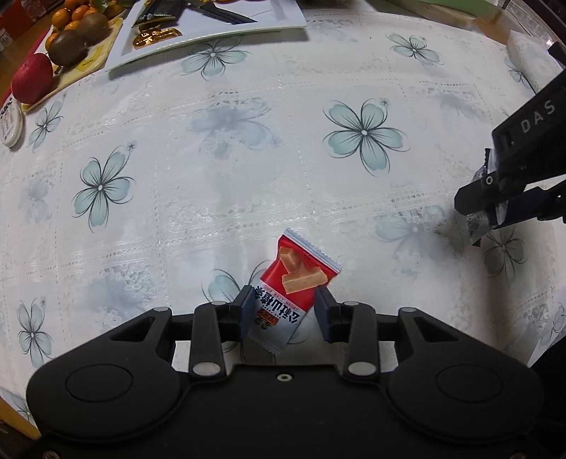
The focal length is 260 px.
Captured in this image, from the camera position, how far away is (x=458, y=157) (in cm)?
21.8

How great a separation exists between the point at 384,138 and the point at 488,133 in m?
0.155

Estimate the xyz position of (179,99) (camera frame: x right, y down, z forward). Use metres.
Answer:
(-0.105, -0.130, 0.224)

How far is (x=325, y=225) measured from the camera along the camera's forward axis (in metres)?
0.199

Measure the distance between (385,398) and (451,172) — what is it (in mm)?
234

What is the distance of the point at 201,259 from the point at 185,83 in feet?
0.599

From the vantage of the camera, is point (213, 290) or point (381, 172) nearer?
point (213, 290)

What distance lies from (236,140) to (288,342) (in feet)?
0.549

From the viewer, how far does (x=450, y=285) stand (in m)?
0.189

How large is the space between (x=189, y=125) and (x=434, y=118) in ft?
0.807

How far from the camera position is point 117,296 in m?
0.181

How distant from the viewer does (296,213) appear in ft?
0.656

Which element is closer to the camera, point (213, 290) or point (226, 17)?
point (213, 290)

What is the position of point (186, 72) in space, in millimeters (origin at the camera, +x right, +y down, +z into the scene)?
(-107, -171, 233)

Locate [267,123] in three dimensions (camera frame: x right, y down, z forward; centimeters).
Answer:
(-1.6, -9.4, 21.9)

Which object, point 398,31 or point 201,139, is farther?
point 398,31

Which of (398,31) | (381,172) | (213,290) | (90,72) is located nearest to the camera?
(213,290)

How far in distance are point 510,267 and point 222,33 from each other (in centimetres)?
39.3

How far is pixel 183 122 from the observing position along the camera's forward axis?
21.8cm

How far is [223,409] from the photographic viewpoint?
4.7 centimetres

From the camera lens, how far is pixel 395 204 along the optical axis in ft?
0.670

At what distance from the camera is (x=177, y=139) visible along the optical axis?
214 millimetres

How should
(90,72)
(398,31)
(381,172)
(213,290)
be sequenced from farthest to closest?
(398,31), (90,72), (381,172), (213,290)
